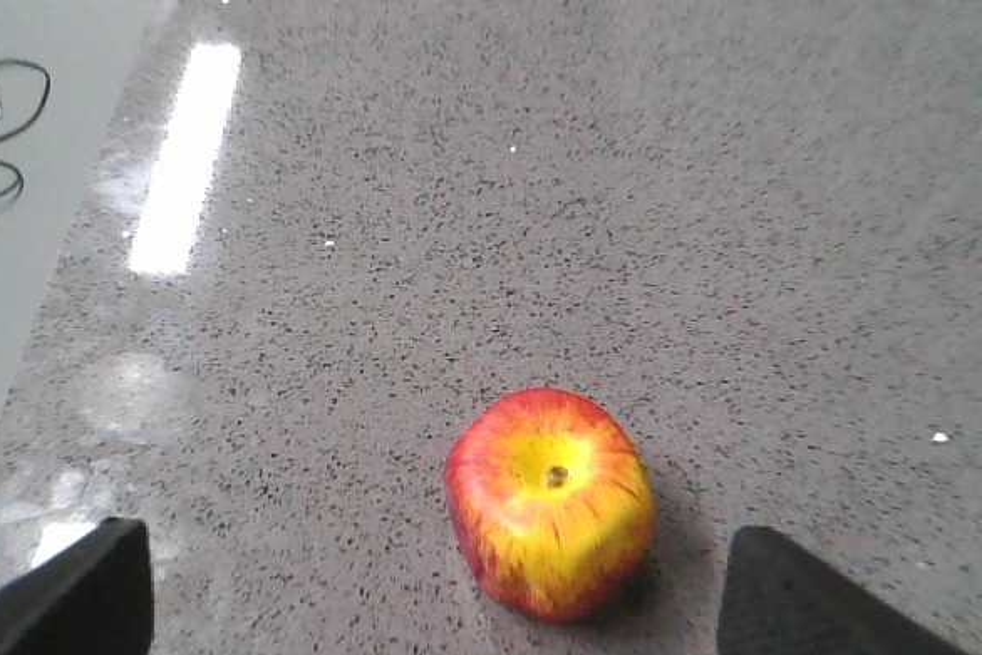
- the apple sideways correction (centimetres; count left as positive): -3.5
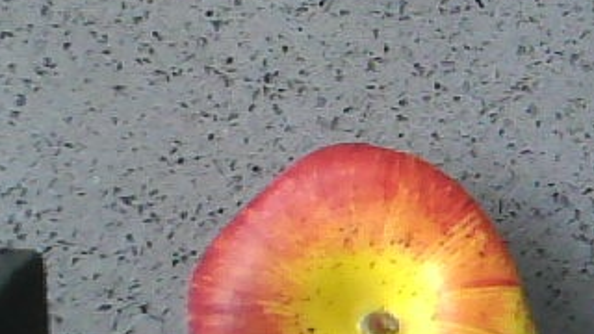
- the apple sideways correction (centimetres; count left as positive): -0.3
